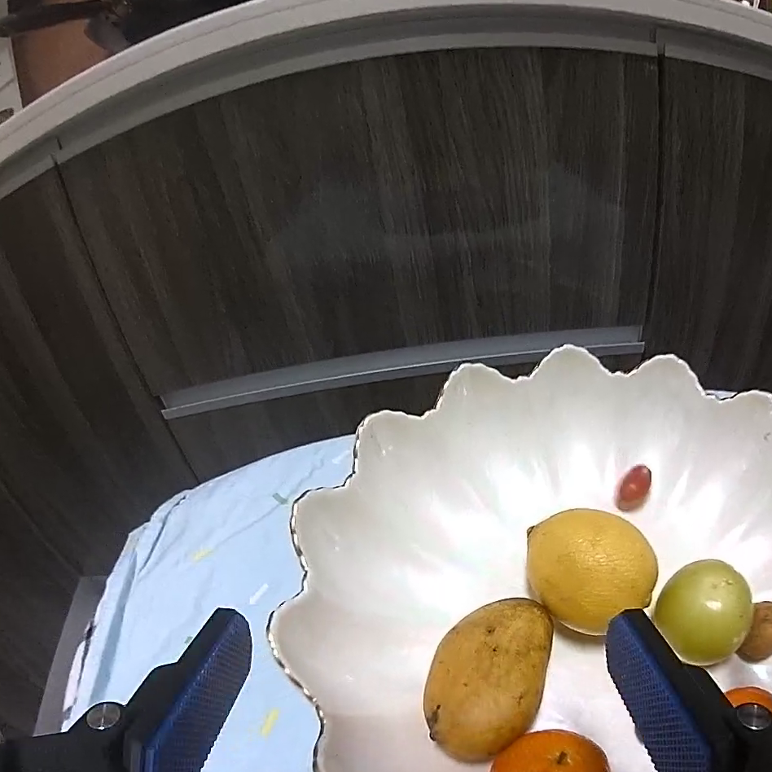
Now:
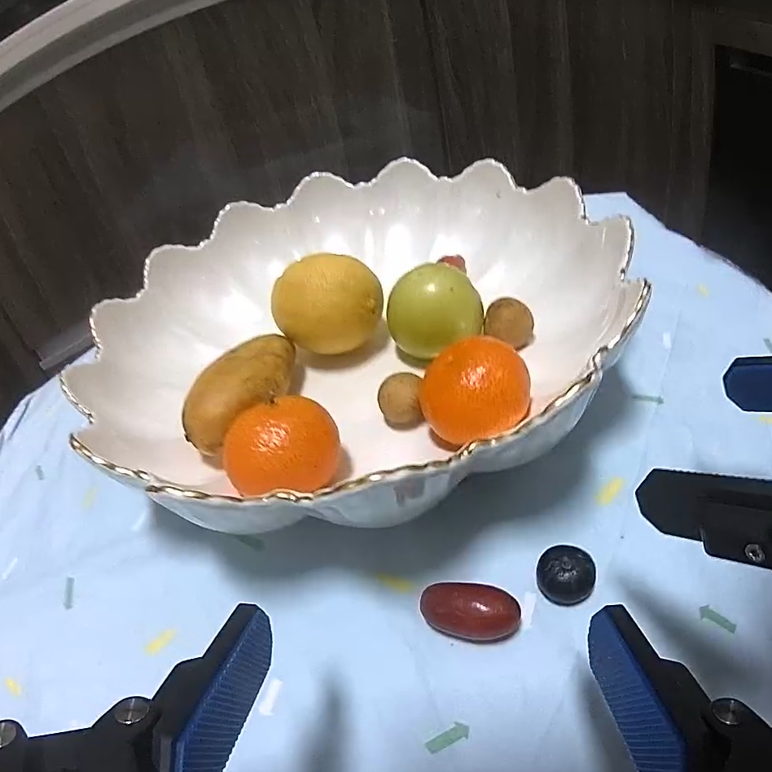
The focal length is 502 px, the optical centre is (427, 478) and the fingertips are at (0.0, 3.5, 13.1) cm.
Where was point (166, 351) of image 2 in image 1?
[383, 565]
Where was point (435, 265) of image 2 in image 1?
[720, 574]
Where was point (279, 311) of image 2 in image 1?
[538, 575]
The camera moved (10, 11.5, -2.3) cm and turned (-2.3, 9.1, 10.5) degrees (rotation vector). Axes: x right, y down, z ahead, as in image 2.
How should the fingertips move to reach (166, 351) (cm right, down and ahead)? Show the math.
Same point in image 1: (383, 565)
Lens distortion: too large to triangulate
Estimated depth ≈ 25.8 cm
Right of the camera ≈ -15.2 cm
Down from the camera ≈ -7.4 cm
From the fingertips = (right, down, depth) - fingertips = (-15.2, -7.4, 25.8) - (0.0, 3.5, 13.1) = (-15.2, -10.9, 12.7) cm
If I closed now, would that point be between the fingertips? no
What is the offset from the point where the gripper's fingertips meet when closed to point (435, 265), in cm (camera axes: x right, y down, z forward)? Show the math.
Same point in image 1: (720, 574)
Lens distortion: too large to triangulate
Estimated depth ≈ 22.9 cm
Right of the camera ≈ 0.4 cm
Down from the camera ≈ -10.4 cm
From the fingertips = (right, down, depth) - fingertips = (0.4, -10.4, 22.9) - (0.0, 3.5, 13.1) = (0.4, -13.9, 9.8) cm
If I closed now, would that point be between the fingertips? no
